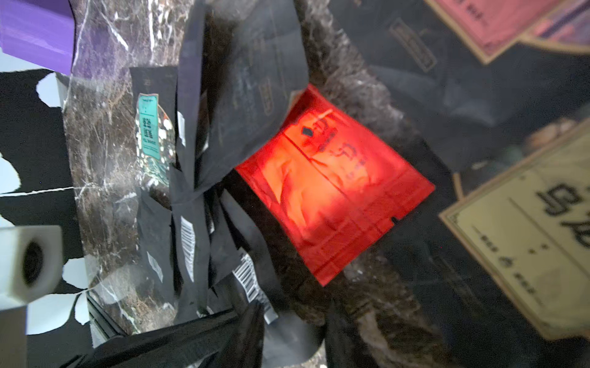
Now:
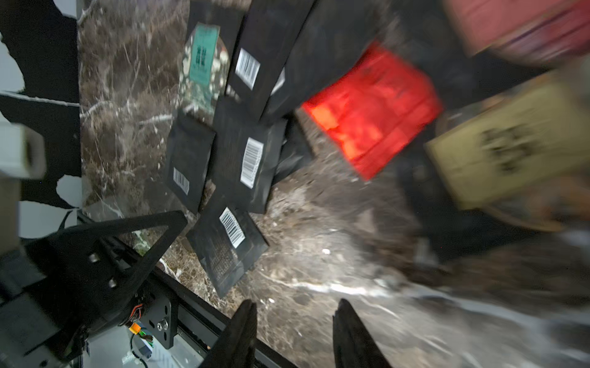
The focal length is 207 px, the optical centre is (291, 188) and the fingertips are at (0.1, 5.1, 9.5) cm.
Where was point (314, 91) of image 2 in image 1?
[247, 158]
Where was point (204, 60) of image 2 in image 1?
[151, 132]
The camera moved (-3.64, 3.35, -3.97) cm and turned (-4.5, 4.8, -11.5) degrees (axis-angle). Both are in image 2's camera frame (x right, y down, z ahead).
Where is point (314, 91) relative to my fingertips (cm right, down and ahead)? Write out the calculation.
Same point in image 1: (247, 158)
Lens distortion: small
Without the rotation = (247, 158) rotated by (4.5, -4.8, 11.5) degrees = (237, 130)
Shift in x = 237 - 314 = -77 px
Pixels from centre = 237 - 291 = -54 px
Depth = (focal length * move right - pixels from centre * move ahead) / shift = (207 * (-3.64) - (-54) * (-3.97)) / (-77) = (-753.48 - 214.38) / (-77) = -967.86 / (-77) = 12.6 cm
Right of the camera ~ 1.4 cm
Down from the camera ~ -5.5 cm
Offset = (right, down, depth) - fingertips = (1.4, -5.5, 12.6) - (0.1, 5.1, 9.5) = (1.3, -10.6, 3.1) cm
Between the fingers? no
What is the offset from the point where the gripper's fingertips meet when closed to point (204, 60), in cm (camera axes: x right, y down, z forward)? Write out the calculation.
Same point in image 1: (151, 132)
Lens distortion: small
Without the rotation = (151, 132) rotated by (4.5, -4.8, 11.5) degrees = (137, 79)
Shift in x = 137 - 204 = -67 px
Pixels from centre = 137 - 291 = -154 px
Depth = (focal length * move right - pixels from centre * move ahead) / shift = (207 * (-3.64) - (-154) * (-3.97)) / (-67) = (-753.48 - 611.38) / (-67) = -1364.86 / (-67) = 20.4 cm
Right of the camera ~ -8.6 cm
Down from the camera ~ -11.8 cm
Offset = (right, down, depth) - fingertips = (-8.6, -11.8, 20.4) - (0.1, 5.1, 9.5) = (-8.7, -16.9, 10.9) cm
Between the fingers? no
